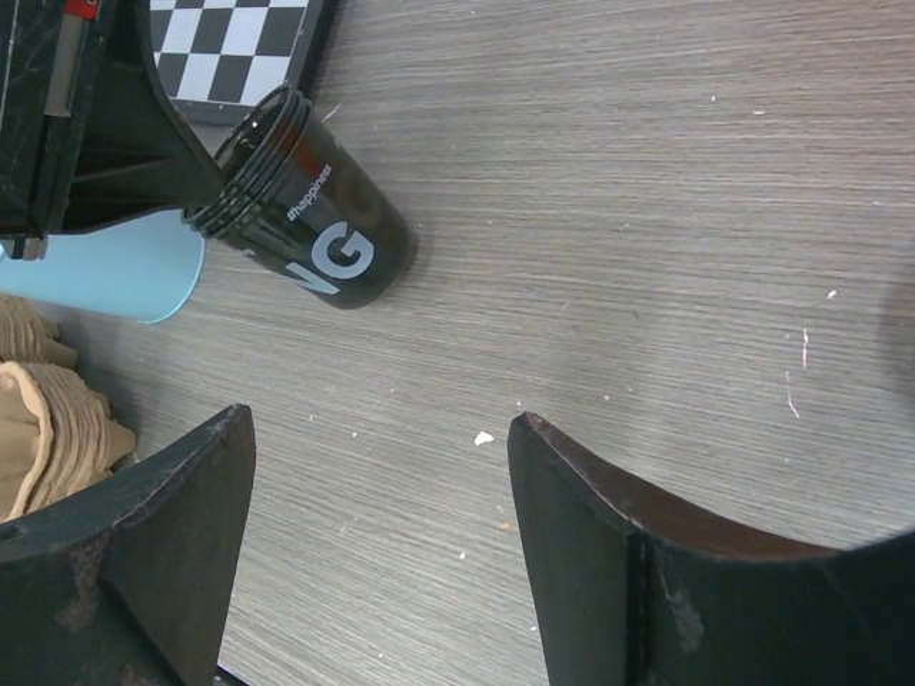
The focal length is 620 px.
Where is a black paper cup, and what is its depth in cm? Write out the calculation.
Pixel: (309, 220)
Opposite edges: (229, 141), (384, 289)
Span in pixels = √((384 − 229)² + (289 − 141)²) = 214 px
Actual span ≈ 11.2 cm
Depth = focal length × actual span ÷ span in pixels = 620 × 11.2 ÷ 214 = 32.4 cm
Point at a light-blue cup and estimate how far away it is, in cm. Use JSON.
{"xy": [120, 272], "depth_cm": 41.5}
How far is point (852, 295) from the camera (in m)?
0.26
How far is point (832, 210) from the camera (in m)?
0.26
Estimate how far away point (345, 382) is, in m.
0.38
